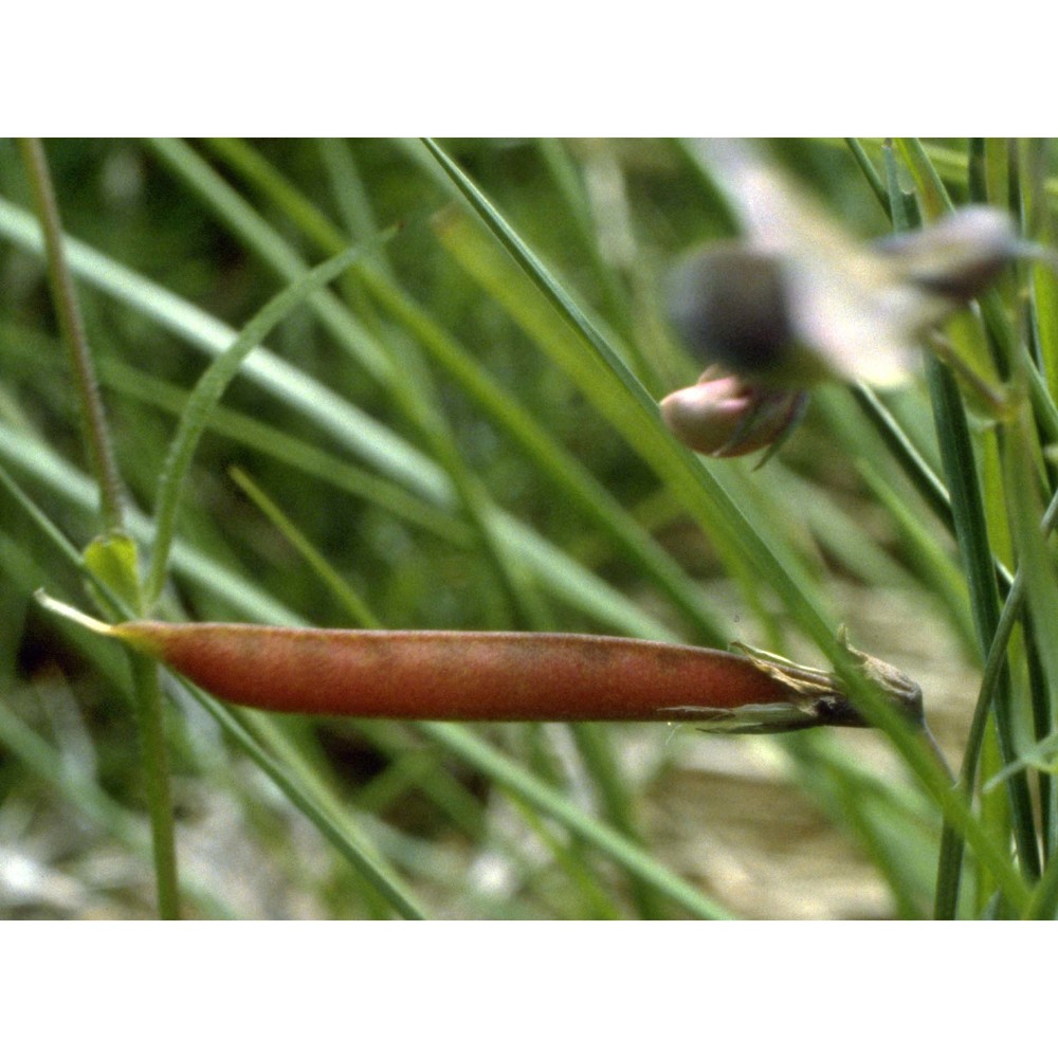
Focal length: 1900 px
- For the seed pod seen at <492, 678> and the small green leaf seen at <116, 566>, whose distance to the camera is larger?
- the small green leaf
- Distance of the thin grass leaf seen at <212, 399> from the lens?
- 0.13 meters
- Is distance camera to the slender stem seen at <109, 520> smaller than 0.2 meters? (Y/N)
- Y
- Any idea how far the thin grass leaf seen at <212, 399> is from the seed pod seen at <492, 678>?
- 0.03 meters
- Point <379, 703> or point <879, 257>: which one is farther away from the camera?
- point <379, 703>
